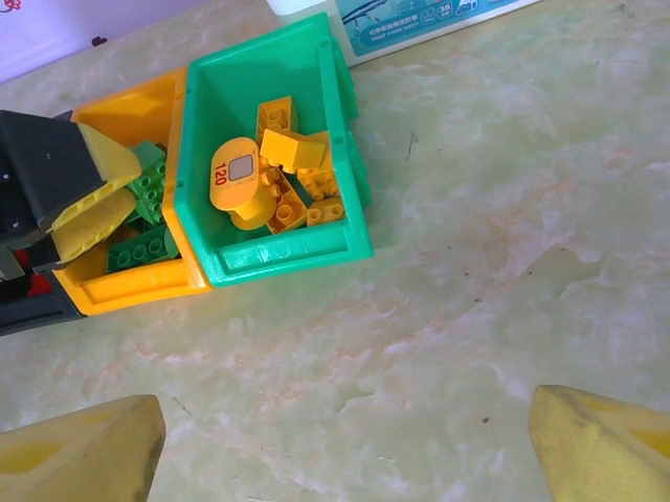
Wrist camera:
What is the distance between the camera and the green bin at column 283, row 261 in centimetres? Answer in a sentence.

I'd estimate 27.9 cm.

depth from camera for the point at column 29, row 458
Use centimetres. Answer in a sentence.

It's roughly 7.1 cm from the lens.

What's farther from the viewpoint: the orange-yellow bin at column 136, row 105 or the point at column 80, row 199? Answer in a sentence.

The farther one is the orange-yellow bin at column 136, row 105.

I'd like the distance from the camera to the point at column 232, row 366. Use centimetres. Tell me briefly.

30.1 cm.

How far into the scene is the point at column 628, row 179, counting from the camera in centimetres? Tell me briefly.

Maybe 26.1 cm.

